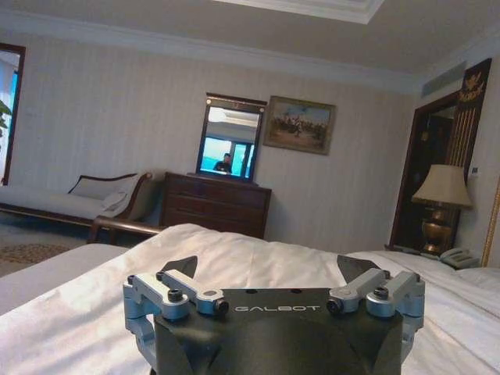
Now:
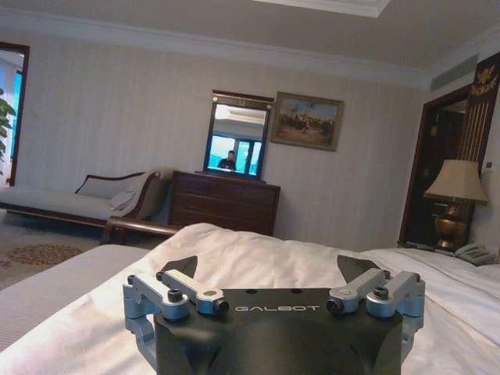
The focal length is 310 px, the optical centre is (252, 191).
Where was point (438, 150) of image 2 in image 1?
[429, 155]
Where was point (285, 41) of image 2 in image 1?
[278, 46]
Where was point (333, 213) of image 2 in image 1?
[324, 216]
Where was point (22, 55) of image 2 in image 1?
[18, 56]
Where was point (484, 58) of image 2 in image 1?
[472, 65]
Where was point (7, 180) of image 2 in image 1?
[1, 180]
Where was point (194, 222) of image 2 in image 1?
[182, 223]
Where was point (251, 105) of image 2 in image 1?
[244, 109]
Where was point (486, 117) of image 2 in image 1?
[473, 123]
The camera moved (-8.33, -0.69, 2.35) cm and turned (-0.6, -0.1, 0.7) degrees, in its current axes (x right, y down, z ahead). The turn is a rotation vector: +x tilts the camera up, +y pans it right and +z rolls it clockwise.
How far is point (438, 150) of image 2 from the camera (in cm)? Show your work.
Match in image 1: (429, 155)
Lens distortion: small
Corrected for the turn = (429, 155) rotated by (0.6, 0.1, -0.7) degrees = (429, 149)
Disparity in x = 429 - 438 = -9 px, too small to triangulate
Estimated depth ≈ 337.0 cm
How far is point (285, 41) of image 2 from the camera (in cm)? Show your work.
Match in image 1: (278, 46)
Lens distortion: small
Corrected for the turn = (278, 46) rotated by (0.6, 0.1, -0.7) degrees = (277, 42)
Disparity in x = 277 - 285 = -8 px, too small to triangulate
Estimated depth ≈ 341.5 cm
